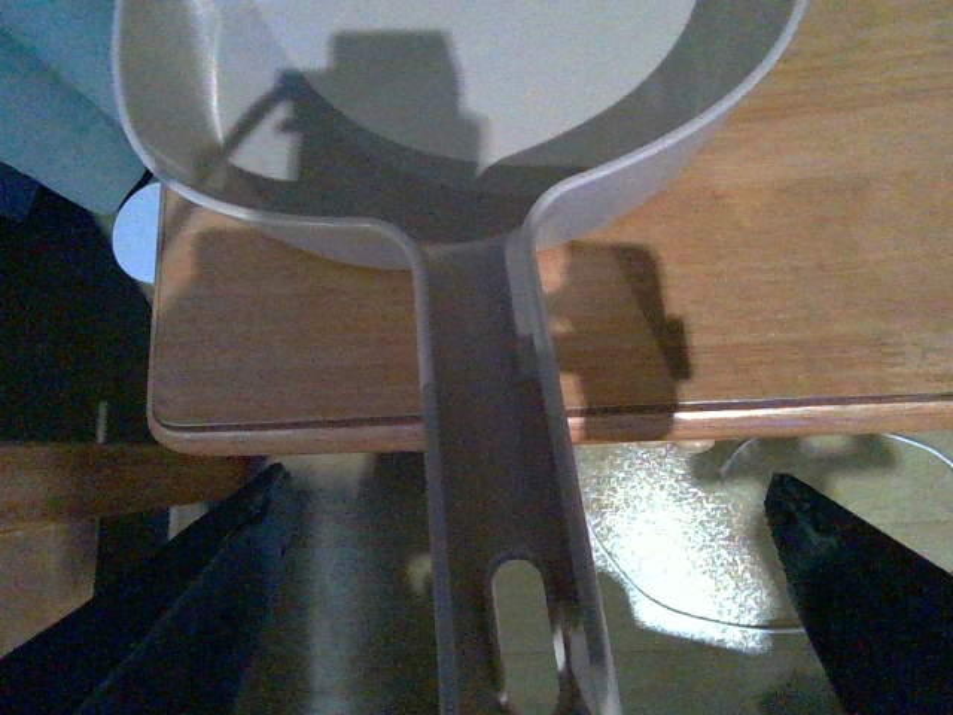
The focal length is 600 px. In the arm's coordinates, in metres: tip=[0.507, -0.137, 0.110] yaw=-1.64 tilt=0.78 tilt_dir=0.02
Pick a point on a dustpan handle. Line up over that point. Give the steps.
Dustpan handle: at (480, 449)
Going straight down, the gripper lands at: (525, 495)
Error right in the image ≈ -0.010 m
Error up in the image ≈ 0.010 m
Image right, in the arm's axes = (cos(yaw), sin(yaw)) = (cos(-1.64), sin(-1.64)) = (-0.069, -0.998)
Image up, in the arm's axes = (-sin(yaw), cos(yaw)) = (0.998, -0.069)
Move = error right × image right + error up × image up = -0.010 × (-0.069, -0.998) + 0.010 × (0.998, -0.069) = (0.011, 0.009) m
Target = tip + move = (0.507, -0.137) + (0.011, 0.009) = (0.518, -0.128) m
Distance to move = √(0.011² + 0.009²) = 0.014 m
Lined up to begin with (within 0.02 m)? 0.014 < 0.02, so yes
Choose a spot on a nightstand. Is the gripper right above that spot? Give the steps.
Nightstand: at (775, 298)
Going straight down, the gripper lands at: (525, 495)
Error right in the image ≈ 0.084 m
Error up in the image ≈ 0.068 m
Image right, in the arm's axes = (cos(yaw), sin(yaw)) = (cos(-1.64), sin(-1.64)) = (-0.069, -0.998)
Image up, in the arm's axes = (-sin(yaw), cos(yaw)) = (0.998, -0.069)
Move = error right × image right + error up × image up = 0.084 × (-0.069, -0.998) + 0.068 × (0.998, -0.069) = (0.062, -0.089) m
Target = tip + move = (0.507, -0.137) + (0.062, -0.089) = (0.569, -0.226) m
Distance to move = √(0.062² + (-0.089)²) = 0.108 m
Lined up (within 0.02 m)? 0.108 ≥ 0.02, so no
